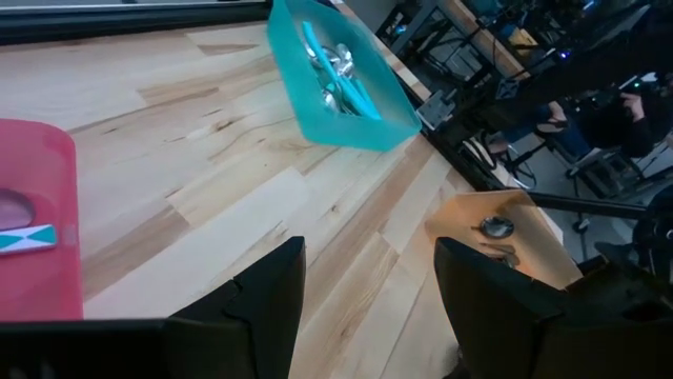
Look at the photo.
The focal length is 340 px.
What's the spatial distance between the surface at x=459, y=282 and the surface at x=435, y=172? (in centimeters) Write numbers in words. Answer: fifty-four centimetres
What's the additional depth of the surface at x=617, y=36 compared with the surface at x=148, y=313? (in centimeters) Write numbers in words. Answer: seventeen centimetres
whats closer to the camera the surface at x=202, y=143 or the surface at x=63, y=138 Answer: the surface at x=63, y=138
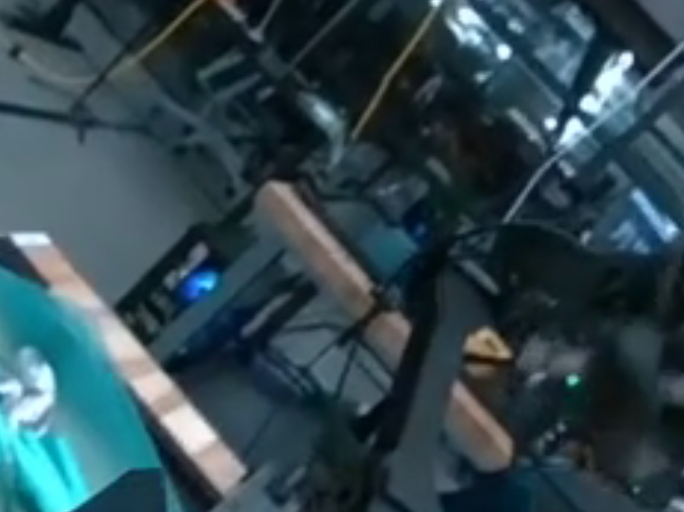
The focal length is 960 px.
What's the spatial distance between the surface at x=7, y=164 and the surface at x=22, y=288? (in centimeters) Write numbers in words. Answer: two hundred seventy-nine centimetres
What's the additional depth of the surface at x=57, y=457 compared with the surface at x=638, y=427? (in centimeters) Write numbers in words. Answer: sixteen centimetres
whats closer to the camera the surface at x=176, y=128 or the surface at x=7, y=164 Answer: the surface at x=7, y=164
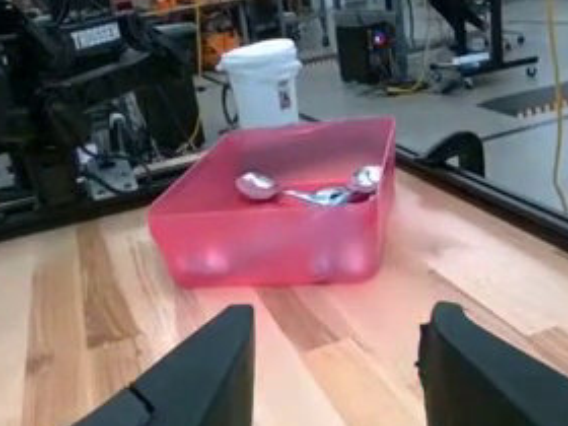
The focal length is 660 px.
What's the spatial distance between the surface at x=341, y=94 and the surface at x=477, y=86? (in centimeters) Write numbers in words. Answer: eighty-seven centimetres
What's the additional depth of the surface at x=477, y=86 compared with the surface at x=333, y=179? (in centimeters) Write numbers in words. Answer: three hundred thirty-nine centimetres
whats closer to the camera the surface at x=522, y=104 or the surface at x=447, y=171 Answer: the surface at x=447, y=171
